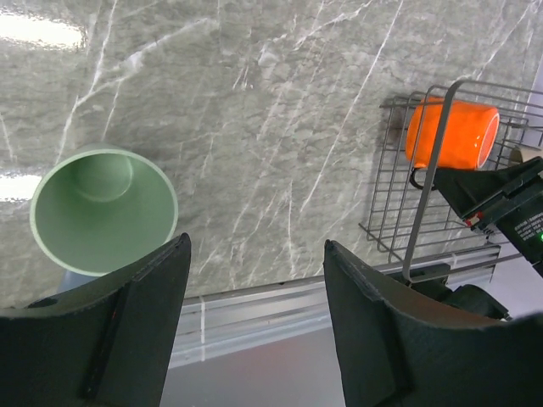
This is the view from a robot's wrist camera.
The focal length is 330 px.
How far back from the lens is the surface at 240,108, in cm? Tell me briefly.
The depth of the surface at 240,108 is 36.8cm.
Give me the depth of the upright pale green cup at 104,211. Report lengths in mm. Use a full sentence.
The z-distance from the camera to the upright pale green cup at 104,211 is 309mm.
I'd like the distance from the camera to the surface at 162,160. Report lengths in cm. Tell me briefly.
The surface at 162,160 is at a depth of 34.6cm.
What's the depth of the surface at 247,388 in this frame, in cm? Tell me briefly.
The surface at 247,388 appears at a camera distance of 50.1cm.
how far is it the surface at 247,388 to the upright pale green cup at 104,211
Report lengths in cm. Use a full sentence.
The surface at 247,388 and the upright pale green cup at 104,211 sit about 35.5cm from each other.
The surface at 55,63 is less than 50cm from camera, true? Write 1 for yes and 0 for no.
1
